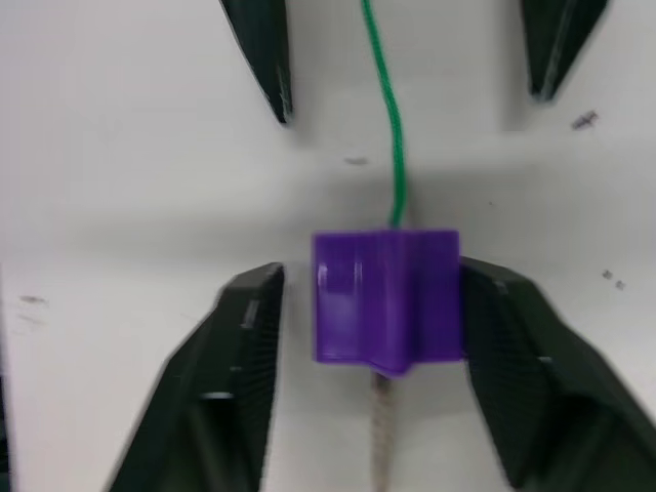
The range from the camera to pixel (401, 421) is 97mm.
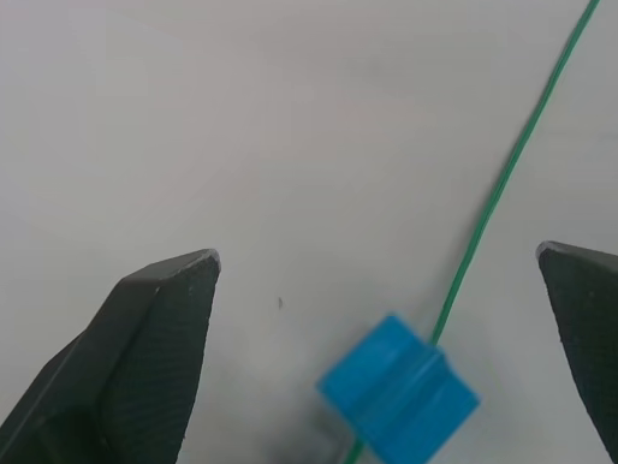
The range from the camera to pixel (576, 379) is 87mm.
